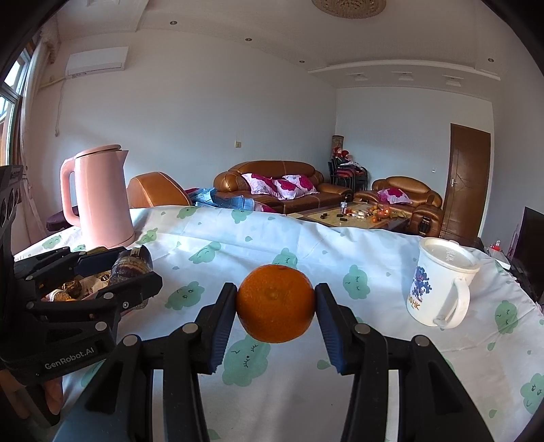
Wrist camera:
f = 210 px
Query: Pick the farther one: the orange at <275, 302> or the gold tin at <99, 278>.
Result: I think the gold tin.
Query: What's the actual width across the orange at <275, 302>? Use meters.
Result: roughly 0.043 m
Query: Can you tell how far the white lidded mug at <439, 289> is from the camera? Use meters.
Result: That's 0.183 m.
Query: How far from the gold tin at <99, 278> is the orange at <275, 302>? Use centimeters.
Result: My estimate is 34.0 cm.
